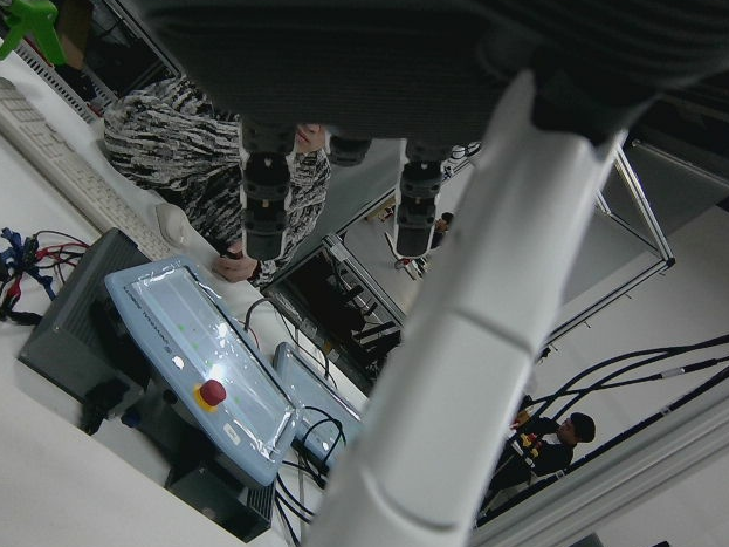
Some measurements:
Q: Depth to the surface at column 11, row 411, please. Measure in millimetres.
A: Roughly 417 mm.
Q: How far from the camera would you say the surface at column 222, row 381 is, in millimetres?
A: Somewhere near 669 mm.
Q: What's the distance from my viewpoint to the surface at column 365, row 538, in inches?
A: I'd say 2.6 in.
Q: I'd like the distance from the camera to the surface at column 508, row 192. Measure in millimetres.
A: Somewhere near 74 mm.
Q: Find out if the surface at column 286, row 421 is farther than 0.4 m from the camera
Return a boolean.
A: True
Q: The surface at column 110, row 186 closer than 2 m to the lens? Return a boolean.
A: True
